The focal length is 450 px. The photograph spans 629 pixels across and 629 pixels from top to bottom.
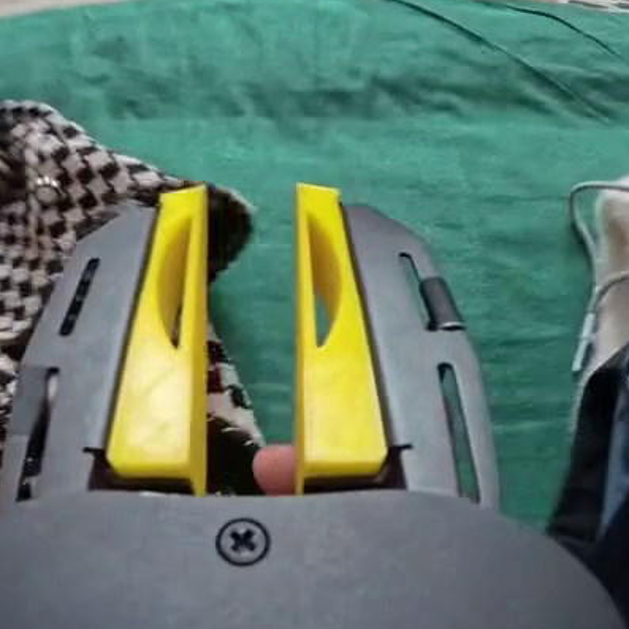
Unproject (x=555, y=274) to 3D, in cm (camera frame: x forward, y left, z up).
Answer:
(40.3, -23.3, 2.8)

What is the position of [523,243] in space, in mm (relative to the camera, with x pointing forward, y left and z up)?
(411, -204, 61)

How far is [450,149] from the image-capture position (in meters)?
0.440

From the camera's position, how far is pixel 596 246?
0.402 m

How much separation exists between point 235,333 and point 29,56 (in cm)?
49.1

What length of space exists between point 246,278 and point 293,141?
158mm

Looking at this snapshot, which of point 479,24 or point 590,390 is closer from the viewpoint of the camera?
point 590,390

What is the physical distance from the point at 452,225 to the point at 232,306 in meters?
0.219

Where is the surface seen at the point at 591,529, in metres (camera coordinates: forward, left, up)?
(0.318, -0.226, -0.187)

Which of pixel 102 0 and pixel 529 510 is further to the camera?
pixel 102 0

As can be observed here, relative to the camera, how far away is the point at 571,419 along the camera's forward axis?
370mm

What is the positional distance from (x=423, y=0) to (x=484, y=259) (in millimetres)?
363

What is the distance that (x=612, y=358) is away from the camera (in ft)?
1.081

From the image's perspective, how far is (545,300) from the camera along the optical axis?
39.7cm

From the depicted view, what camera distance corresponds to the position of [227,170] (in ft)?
1.387

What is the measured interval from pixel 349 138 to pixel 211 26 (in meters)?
0.243

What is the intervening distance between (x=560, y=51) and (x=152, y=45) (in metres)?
0.535

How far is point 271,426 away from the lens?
358mm

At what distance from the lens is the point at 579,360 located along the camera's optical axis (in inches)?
14.96

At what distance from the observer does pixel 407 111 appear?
0.455m
